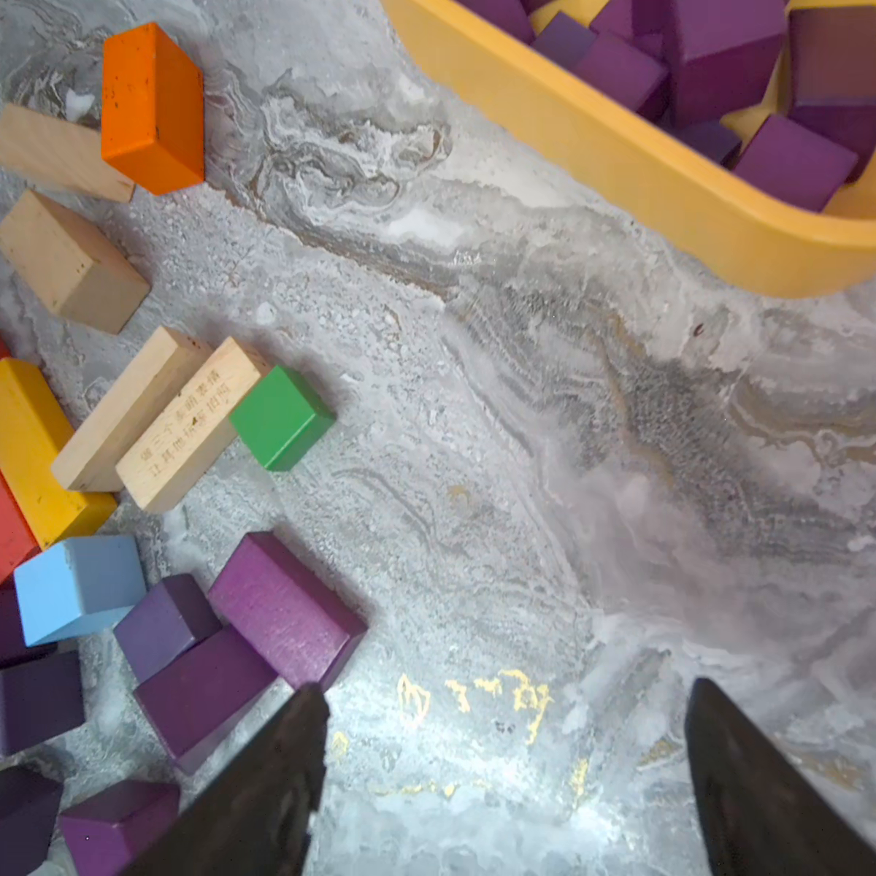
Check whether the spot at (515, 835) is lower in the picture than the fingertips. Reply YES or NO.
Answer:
YES
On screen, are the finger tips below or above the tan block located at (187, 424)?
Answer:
below
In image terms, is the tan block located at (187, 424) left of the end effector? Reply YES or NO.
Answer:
YES
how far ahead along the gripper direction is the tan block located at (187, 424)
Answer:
0.124 m
